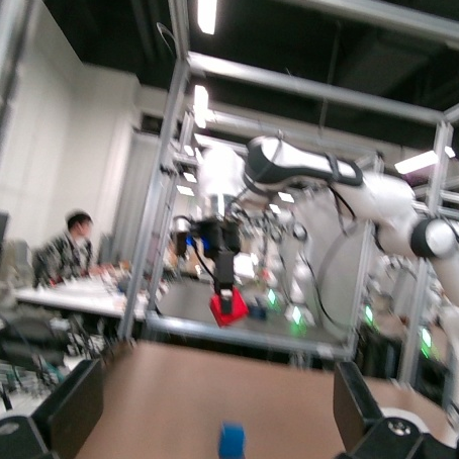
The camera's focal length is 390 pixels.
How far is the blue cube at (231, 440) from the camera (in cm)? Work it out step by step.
Real size ≈ 5.6 cm
Edge pixels: (218, 440), (245, 440)
Size in the image = 245 - 218 = 27 px
Distance = focal length * real size / size in the image = 390 * 5.6 / 27 = 80.9 cm
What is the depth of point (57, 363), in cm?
105.1
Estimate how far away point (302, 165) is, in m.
0.742
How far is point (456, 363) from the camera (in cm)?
99.4
